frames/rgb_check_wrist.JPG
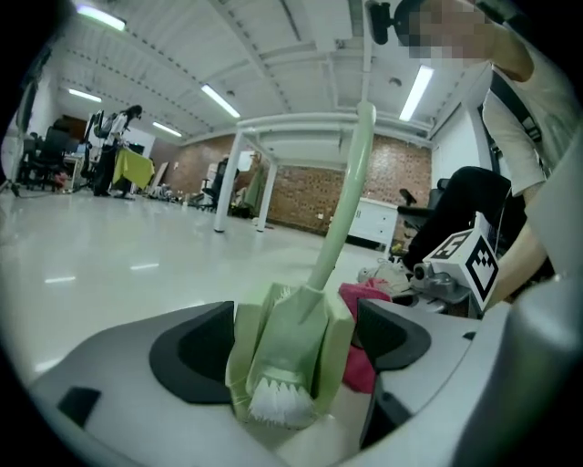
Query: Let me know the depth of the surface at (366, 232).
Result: 2.10 metres.
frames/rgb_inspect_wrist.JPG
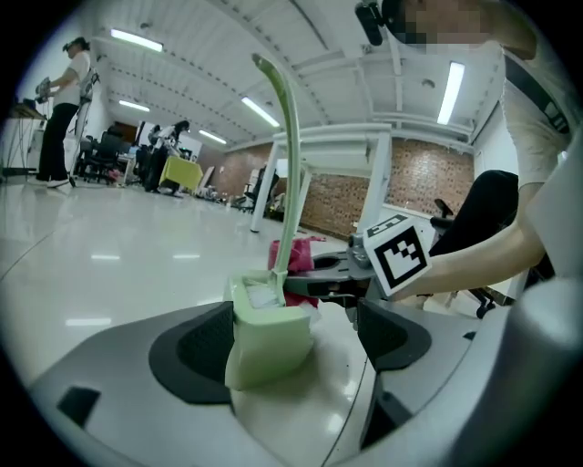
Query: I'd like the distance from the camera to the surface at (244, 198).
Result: 3.83 metres.
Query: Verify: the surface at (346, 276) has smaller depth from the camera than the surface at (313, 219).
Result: Yep.
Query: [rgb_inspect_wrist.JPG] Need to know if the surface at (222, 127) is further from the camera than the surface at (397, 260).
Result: Yep.
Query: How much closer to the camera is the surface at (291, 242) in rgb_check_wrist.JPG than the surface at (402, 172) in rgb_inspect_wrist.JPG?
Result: 1.02 metres.
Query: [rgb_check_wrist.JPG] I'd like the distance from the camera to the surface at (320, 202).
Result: 2.78 metres.
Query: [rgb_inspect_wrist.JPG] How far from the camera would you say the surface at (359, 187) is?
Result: 2.62 metres.
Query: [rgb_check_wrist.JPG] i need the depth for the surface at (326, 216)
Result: 2.74 metres.
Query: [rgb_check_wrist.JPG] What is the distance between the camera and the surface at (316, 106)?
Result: 2.44 metres.
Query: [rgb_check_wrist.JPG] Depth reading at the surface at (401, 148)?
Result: 2.21 metres.
